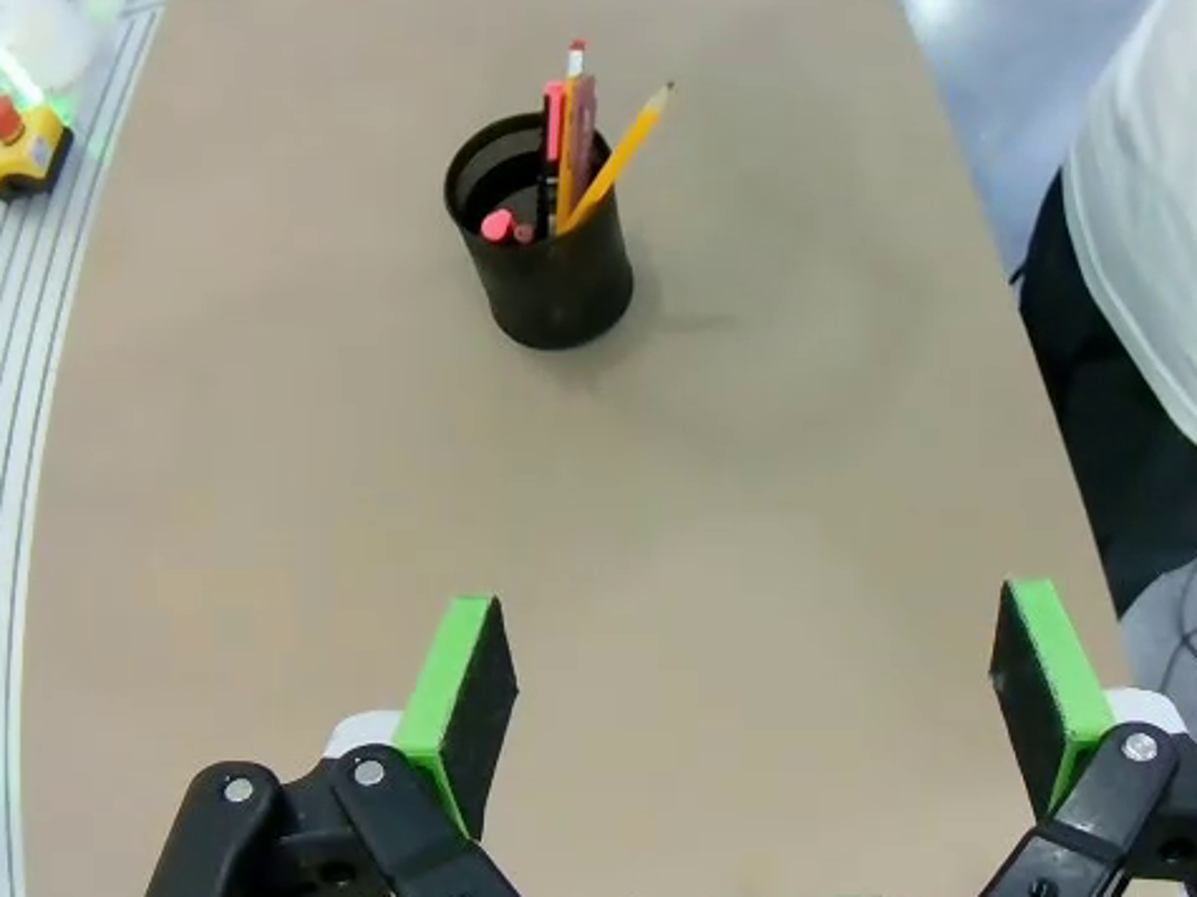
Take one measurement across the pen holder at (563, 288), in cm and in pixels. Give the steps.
Real size ≈ 12.4 cm
Opposite edges: (497, 121), (589, 340)
Apparent size = √((589 − 497)² + (340 − 121)²) = 238 px
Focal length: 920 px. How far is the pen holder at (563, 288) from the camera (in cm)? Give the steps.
Distance = focal length × real size / apparent size = 920 × 12.4 / 238 = 47.9 cm
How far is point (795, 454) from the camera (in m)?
0.461
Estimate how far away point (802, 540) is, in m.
0.439
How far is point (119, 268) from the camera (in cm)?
52.0
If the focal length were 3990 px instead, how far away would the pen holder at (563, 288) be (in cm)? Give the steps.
Distance = focal length × real size / apparent size = 3990 × 12.4 / 238 = 207.9 cm
